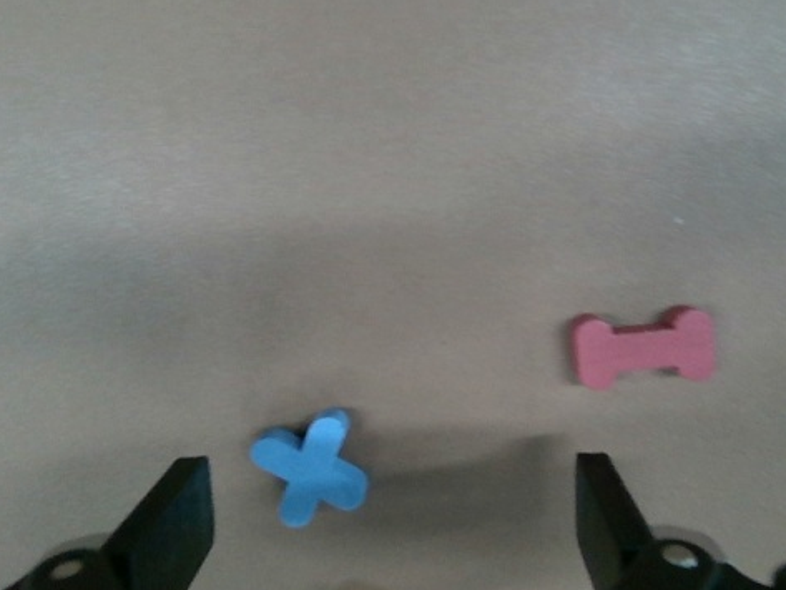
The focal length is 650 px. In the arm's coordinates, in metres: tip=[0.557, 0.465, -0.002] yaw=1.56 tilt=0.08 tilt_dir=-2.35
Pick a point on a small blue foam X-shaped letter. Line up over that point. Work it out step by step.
Small blue foam X-shaped letter: at (316, 474)
Spot straight below the gripper: (393, 467)
Offset right in the picture ≈ -0.018 m
Offset up in the picture ≈ 0.002 m
Picture right, in the arm's axes = (cos(yaw), sin(yaw)) = (cos(1.56), sin(1.56)) = (0.011, 1.000)
Picture up, in the arm's axes = (-sin(yaw), cos(yaw)) = (-1.000, 0.011)
Move = offset right × picture right + offset up × picture up = -0.018 × (0.011, 1.000) + 0.002 × (-1.000, 0.011) = (-0.002, -0.018) m
Goal = tip + move = (0.557, 0.465) + (-0.002, -0.018) = (0.555, 0.447) m
Length of the move = √((-0.002)² + (-0.018)²) = 0.018 m
Already lined up (within 0.02 m)? 0.018 < 0.02, so yes
